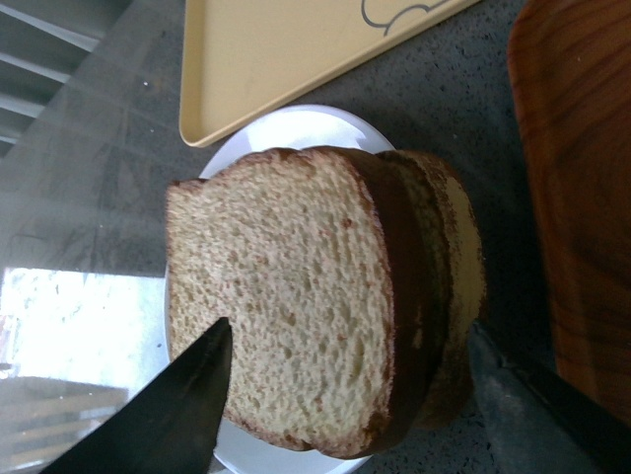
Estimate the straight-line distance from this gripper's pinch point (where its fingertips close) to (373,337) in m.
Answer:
0.01

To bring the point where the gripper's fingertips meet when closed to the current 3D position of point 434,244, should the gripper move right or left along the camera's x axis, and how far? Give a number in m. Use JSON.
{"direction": "right", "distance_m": 0.028}

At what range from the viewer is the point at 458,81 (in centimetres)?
18.4

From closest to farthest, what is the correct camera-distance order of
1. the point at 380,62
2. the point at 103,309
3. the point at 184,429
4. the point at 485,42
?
the point at 184,429, the point at 485,42, the point at 380,62, the point at 103,309

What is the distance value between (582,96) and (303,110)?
129 millimetres

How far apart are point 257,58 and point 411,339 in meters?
0.26

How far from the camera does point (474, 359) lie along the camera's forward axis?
94 mm

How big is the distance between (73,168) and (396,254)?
1.976 ft

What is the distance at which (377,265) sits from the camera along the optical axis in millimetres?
109

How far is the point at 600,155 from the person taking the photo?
0.459 feet

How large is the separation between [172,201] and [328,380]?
120 millimetres

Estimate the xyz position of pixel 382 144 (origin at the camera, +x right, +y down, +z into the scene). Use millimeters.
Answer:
(29, -42, 171)

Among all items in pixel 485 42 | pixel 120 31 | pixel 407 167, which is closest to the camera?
pixel 407 167

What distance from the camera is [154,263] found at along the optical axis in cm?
36.3

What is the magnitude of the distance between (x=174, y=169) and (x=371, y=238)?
0.992 feet

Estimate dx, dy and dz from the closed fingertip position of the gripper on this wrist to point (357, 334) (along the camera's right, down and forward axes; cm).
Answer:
(0.4, 0.4, 1.4)

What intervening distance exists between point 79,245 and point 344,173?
498 mm

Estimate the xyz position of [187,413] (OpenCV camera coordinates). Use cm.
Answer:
(-2.4, 3.2, 7.2)

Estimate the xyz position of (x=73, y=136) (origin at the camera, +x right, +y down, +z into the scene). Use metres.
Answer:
(-0.369, -0.160, 0.593)

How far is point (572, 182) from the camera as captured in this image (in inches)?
5.68

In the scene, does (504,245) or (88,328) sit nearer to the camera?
(504,245)

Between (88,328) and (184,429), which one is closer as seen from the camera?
(184,429)

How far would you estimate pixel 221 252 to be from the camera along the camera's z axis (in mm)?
162

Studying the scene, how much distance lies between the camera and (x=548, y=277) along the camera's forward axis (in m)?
0.14

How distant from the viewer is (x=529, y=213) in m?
0.15

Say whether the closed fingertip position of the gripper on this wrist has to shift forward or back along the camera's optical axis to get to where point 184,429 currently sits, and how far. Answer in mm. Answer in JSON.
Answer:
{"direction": "back", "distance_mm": 28}

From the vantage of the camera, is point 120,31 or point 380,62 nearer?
point 380,62
